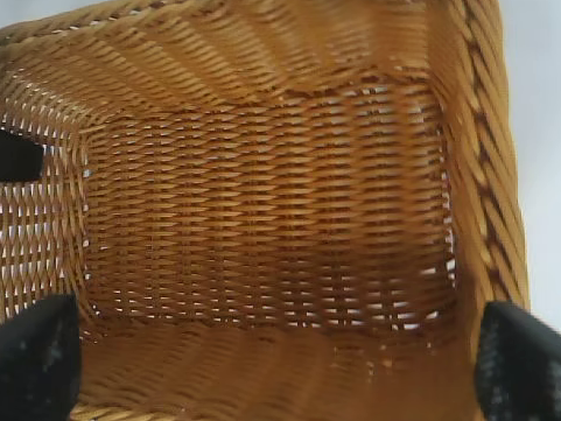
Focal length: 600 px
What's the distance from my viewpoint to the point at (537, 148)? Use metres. Depth: 0.297 m.
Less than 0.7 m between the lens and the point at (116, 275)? yes
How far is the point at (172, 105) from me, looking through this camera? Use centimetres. It's roughly 34.0 cm from the lens.
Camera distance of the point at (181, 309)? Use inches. Around 13.5 in.
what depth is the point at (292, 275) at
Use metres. I'd say 0.313 m.
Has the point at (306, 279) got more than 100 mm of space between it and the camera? yes
